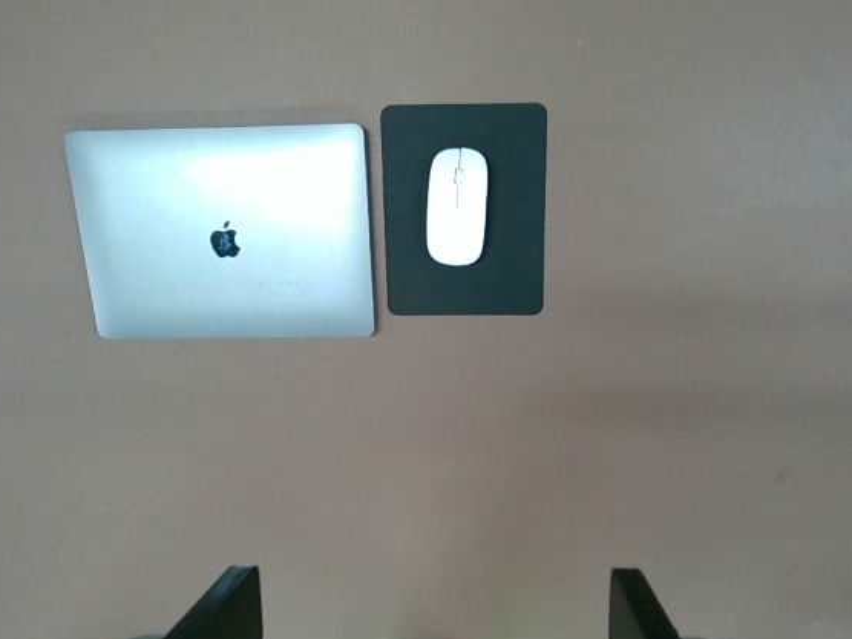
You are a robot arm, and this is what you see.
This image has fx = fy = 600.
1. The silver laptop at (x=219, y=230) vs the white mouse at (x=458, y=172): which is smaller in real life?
The white mouse
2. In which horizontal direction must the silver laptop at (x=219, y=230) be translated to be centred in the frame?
Right
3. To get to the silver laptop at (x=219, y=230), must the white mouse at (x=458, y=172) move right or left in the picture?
Left
